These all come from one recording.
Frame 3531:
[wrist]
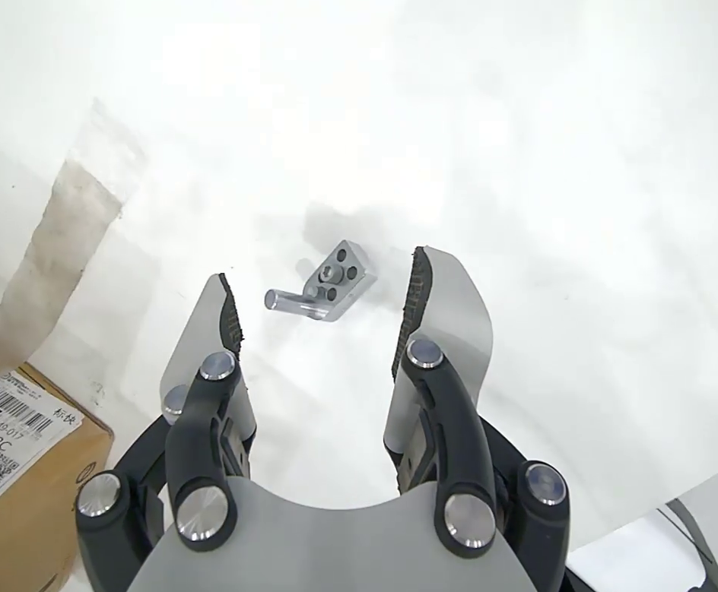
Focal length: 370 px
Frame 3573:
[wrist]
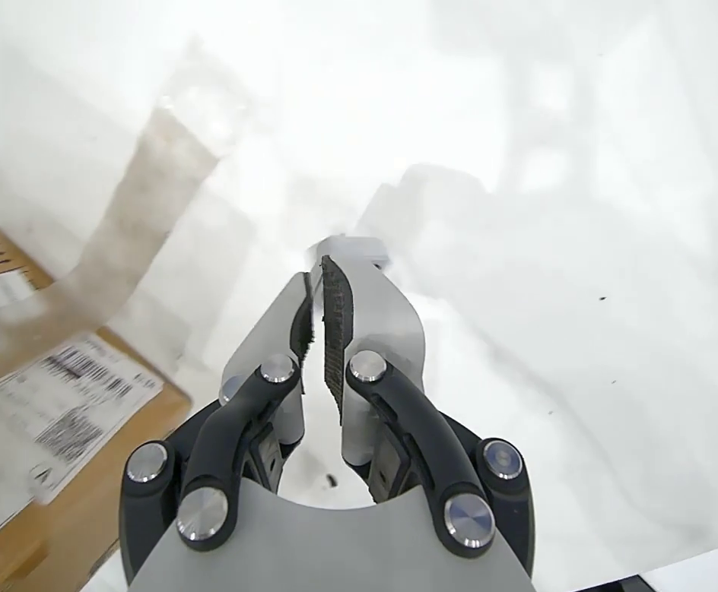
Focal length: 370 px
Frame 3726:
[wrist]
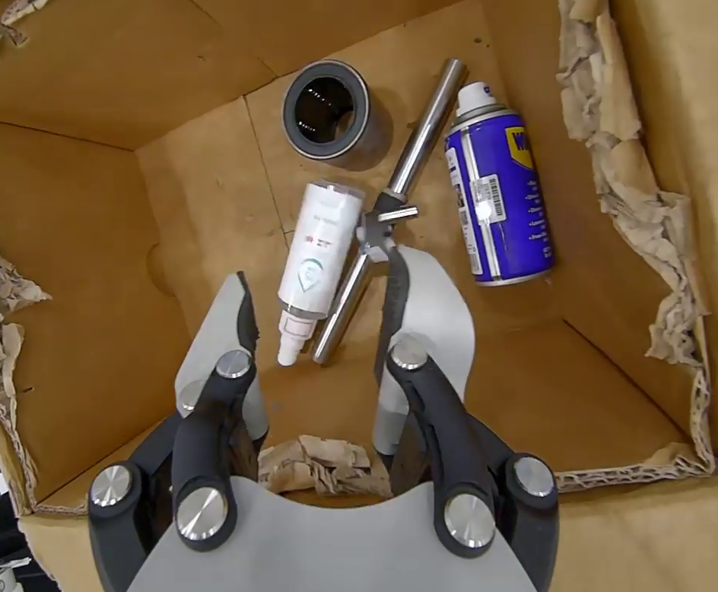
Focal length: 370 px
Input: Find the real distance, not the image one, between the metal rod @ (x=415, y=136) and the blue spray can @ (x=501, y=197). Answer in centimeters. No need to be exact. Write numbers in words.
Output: seven centimetres
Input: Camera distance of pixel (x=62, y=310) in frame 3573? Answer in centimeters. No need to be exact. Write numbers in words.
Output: twenty-six centimetres
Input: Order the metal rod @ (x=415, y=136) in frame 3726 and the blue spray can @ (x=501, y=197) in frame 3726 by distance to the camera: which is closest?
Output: the blue spray can
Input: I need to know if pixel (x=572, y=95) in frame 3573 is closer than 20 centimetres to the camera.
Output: yes
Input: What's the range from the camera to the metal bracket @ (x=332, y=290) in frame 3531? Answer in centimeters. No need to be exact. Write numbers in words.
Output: seventeen centimetres
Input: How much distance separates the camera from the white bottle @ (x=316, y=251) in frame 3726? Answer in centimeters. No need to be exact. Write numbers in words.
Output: twenty-three centimetres
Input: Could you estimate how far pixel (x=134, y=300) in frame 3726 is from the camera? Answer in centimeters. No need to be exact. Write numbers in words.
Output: twenty-seven centimetres
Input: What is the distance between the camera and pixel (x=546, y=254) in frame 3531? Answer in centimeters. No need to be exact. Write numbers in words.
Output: sixteen centimetres
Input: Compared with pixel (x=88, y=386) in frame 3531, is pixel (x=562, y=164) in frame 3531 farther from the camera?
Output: no
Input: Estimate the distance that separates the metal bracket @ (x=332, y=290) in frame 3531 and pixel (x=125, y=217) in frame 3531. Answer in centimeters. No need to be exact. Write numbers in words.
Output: fourteen centimetres
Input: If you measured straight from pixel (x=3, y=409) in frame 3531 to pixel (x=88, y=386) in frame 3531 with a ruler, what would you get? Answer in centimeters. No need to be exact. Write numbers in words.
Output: five centimetres
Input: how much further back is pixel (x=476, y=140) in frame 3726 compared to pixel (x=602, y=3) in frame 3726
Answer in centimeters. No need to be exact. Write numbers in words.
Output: eleven centimetres
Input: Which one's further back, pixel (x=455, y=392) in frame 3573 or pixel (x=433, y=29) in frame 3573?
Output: pixel (x=455, y=392) in frame 3573
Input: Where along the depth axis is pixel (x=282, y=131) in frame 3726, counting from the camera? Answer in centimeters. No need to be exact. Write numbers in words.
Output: twenty-six centimetres
